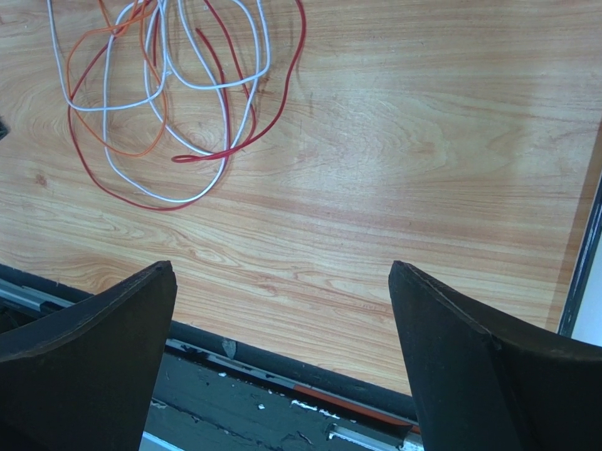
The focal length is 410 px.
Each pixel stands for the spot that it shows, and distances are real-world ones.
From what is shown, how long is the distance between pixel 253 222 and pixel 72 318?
0.205 metres

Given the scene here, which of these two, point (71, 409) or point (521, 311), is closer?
point (71, 409)

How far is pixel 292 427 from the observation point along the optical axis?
0.340 m

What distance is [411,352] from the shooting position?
0.124 meters

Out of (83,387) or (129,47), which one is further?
(129,47)

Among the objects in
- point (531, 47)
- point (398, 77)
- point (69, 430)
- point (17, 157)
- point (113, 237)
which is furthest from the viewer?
point (17, 157)

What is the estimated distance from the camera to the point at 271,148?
267mm

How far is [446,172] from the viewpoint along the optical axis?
22.7cm

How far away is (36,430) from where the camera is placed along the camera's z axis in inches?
2.59

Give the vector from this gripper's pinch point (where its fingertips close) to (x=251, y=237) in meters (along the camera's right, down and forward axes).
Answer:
(-0.030, -0.008, 0.148)

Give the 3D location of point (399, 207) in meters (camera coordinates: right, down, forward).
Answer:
(0.058, -0.011, 0.244)

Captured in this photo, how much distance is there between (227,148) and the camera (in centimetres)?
28.1

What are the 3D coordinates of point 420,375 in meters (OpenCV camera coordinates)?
(0.034, 0.043, 0.117)

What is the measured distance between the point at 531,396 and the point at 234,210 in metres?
0.249

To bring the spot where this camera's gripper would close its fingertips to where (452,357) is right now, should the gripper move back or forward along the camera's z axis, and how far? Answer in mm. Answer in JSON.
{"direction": "back", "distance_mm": 55}

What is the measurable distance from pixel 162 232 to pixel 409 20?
0.240 meters

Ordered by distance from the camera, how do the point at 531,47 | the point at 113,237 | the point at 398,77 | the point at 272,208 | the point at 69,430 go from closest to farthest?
the point at 69,430 → the point at 531,47 → the point at 398,77 → the point at 272,208 → the point at 113,237

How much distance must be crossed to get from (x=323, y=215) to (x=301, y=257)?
0.037 meters

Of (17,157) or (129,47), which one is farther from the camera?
(17,157)

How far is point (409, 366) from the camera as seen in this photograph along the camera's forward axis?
0.128 metres

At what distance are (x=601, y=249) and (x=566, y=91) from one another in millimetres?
76

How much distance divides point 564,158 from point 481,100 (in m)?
0.049

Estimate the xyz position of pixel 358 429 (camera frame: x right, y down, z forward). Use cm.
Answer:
(4.4, 15.7, 31.2)

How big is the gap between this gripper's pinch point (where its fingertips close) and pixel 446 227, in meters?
0.127

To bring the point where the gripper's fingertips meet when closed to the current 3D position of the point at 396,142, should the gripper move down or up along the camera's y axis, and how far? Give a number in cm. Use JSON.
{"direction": "up", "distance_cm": 6.4}

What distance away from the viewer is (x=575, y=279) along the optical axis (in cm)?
20.1

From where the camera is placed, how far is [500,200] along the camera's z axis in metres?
0.220
